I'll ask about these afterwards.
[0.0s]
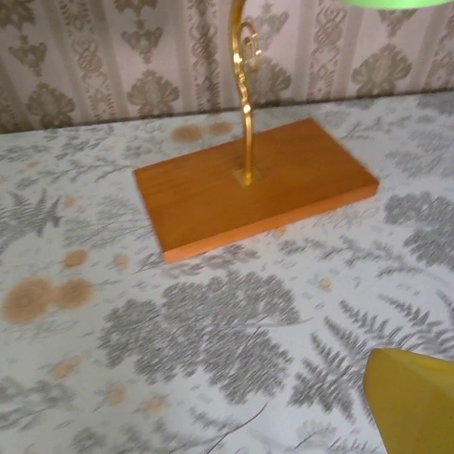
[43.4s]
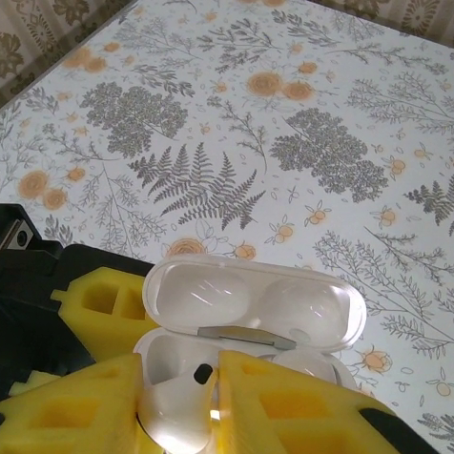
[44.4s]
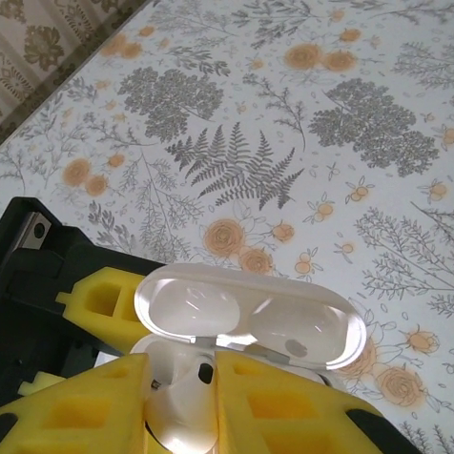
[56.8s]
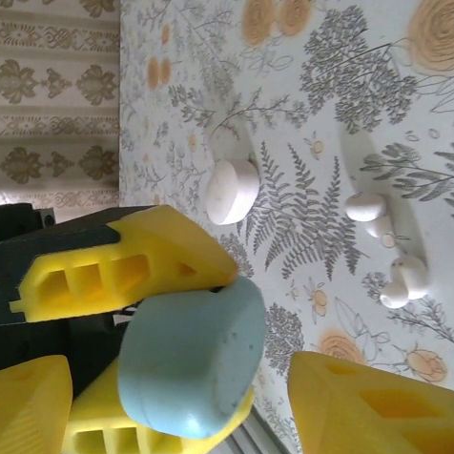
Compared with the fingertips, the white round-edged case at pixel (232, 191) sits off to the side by 45 mm right.
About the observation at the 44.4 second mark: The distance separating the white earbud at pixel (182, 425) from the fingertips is 14 mm.
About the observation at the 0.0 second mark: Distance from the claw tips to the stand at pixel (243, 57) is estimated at 280 mm.
